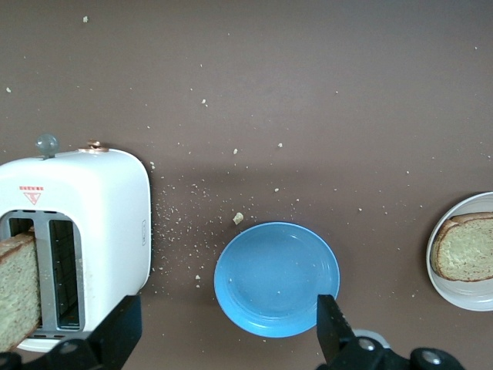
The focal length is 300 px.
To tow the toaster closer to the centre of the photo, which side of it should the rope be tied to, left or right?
Right.
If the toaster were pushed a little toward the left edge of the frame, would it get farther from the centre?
Yes.
